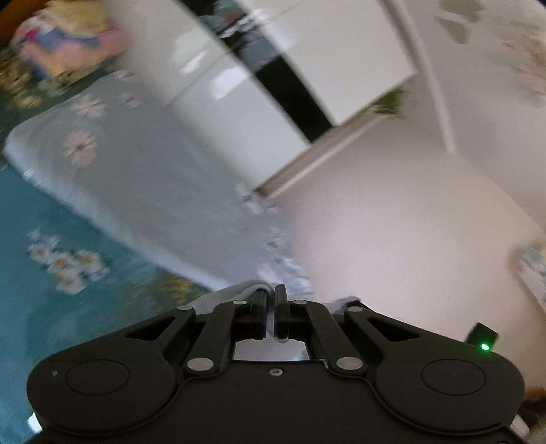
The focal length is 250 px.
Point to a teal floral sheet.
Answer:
(51, 273)

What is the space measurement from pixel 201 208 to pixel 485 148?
242.0 cm

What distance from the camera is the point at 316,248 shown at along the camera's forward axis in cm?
278.6

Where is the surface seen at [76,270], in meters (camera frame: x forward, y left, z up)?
(0.450, 0.467, -0.099)

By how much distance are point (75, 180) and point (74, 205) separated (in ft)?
0.222

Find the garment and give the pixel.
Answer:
(235,294)

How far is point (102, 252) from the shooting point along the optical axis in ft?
1.796

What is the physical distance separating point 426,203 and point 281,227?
1.564 m

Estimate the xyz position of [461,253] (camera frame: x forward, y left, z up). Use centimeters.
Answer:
(184.0, -164.0, -23.1)

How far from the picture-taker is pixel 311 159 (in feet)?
11.794

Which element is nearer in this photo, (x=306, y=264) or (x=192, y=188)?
(x=192, y=188)

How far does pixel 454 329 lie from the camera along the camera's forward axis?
159.1cm

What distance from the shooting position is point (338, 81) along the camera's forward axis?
5.604 ft

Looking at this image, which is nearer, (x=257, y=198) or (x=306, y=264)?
(x=257, y=198)

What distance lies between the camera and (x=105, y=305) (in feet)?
1.546

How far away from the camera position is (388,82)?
176.7cm

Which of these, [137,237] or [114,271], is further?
[137,237]

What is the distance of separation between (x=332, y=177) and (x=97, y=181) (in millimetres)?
2930

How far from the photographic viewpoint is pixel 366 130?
10.696ft
